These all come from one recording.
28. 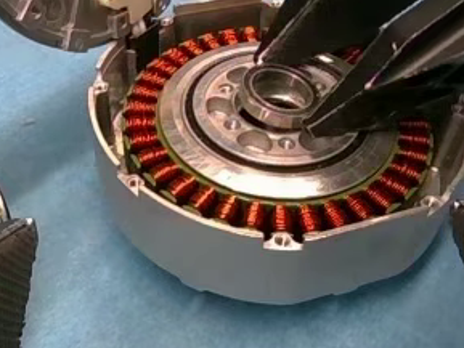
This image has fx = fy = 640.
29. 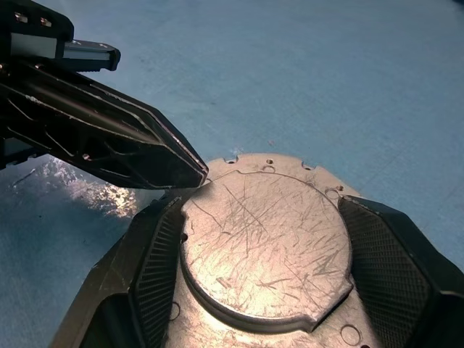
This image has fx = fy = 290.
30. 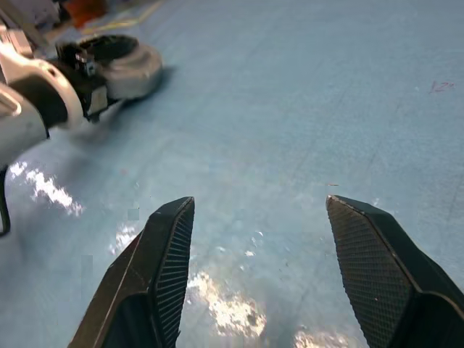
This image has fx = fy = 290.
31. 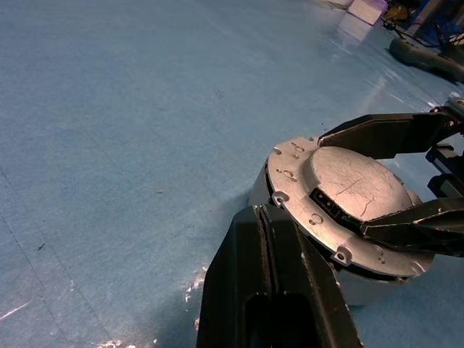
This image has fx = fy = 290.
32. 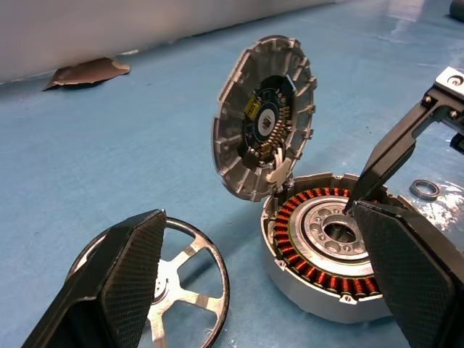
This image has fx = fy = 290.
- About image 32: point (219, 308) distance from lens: 14.7 cm
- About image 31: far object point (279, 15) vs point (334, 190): Point (279, 15)
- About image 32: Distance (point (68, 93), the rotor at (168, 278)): 33.5 cm
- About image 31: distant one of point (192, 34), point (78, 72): Point (192, 34)
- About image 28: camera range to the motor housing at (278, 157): 15.0 cm
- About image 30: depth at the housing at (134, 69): 29.1 cm
